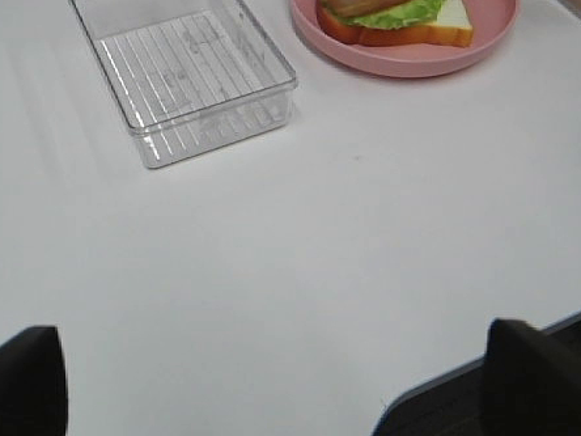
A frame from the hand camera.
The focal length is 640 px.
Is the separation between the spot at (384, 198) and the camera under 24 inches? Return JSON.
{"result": true}

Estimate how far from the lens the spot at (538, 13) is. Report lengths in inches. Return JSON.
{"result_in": 24.2}

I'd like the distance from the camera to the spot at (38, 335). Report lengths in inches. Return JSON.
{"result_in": 4.3}

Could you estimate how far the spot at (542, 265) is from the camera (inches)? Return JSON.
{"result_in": 17.5}

